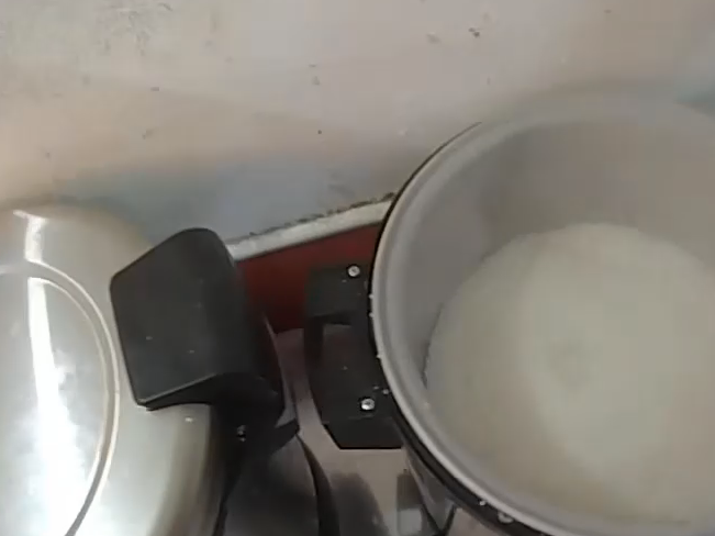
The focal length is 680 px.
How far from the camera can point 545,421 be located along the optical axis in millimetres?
514

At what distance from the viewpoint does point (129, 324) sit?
1.342 ft

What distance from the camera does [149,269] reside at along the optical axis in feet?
1.39

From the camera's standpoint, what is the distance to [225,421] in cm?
40.5

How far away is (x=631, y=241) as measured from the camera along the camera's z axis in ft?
1.98

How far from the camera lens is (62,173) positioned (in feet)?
1.76

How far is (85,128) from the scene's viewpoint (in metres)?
0.50

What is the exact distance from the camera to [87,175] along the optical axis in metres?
0.56

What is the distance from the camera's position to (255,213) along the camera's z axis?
0.65 meters
